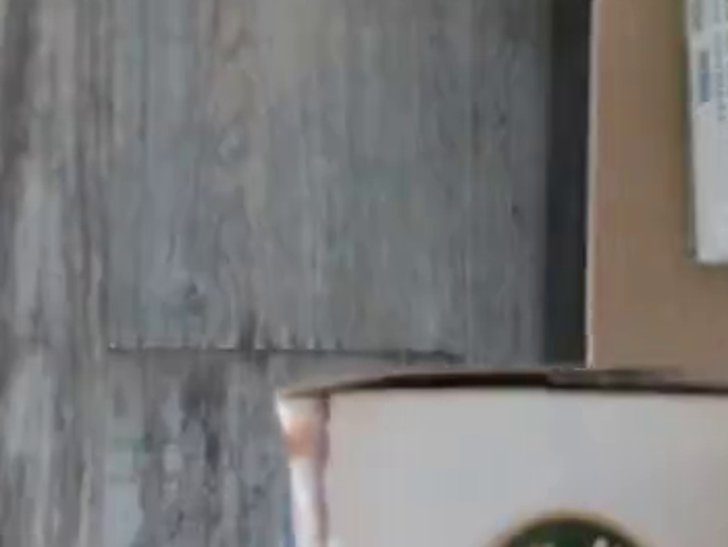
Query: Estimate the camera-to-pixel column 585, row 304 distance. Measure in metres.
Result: 0.396
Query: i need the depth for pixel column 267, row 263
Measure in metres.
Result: 0.463
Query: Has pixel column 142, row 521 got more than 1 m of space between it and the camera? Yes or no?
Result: no
